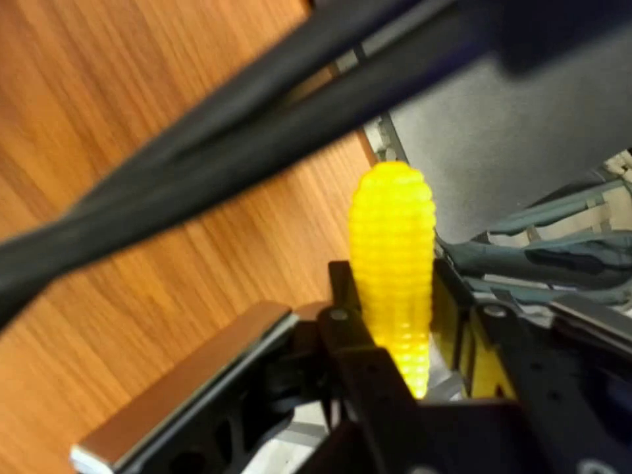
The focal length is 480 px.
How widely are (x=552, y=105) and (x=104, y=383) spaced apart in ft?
1.041

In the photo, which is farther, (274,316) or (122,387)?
(122,387)

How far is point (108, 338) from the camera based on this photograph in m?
0.243

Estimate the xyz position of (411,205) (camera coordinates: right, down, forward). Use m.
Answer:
(0.029, -0.010, 0.148)

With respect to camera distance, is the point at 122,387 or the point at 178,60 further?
the point at 122,387

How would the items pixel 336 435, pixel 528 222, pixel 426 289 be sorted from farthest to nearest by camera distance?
pixel 528 222 → pixel 426 289 → pixel 336 435

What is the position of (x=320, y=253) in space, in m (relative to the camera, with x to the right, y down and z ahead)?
(0.003, 0.009, 0.259)

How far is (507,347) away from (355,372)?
0.036 meters

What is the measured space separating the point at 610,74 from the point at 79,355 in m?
0.363

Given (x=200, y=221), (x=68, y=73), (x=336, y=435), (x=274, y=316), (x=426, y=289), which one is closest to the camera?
(x=336, y=435)

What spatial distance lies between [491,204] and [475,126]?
56 millimetres

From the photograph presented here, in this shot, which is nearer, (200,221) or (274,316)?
(274,316)

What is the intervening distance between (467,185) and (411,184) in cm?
18.8

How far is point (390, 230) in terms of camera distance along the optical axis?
0.491 feet

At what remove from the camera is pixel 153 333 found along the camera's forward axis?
0.248 meters

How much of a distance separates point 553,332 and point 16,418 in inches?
10.03

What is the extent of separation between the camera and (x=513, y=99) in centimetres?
30.9

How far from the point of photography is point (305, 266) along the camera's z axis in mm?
259

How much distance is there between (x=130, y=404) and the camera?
0.092 meters

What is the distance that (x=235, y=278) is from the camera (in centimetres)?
25.1

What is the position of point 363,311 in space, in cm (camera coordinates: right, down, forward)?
(1.6, 2.4, 15.8)

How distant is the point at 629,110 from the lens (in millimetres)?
332

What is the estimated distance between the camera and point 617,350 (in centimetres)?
11.1
